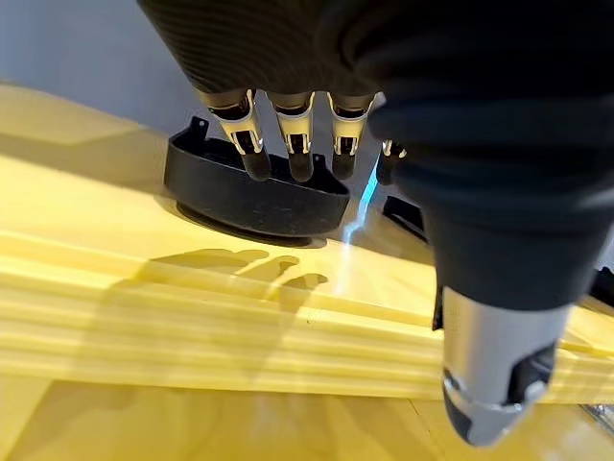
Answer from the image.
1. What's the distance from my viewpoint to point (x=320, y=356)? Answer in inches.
6.2 in
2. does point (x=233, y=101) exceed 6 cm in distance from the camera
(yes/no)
yes
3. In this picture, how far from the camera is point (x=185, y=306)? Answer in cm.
12.6 cm
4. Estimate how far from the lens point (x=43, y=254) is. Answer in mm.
112 mm
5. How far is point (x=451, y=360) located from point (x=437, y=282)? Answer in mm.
18 mm
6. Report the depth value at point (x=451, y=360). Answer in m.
0.068 m
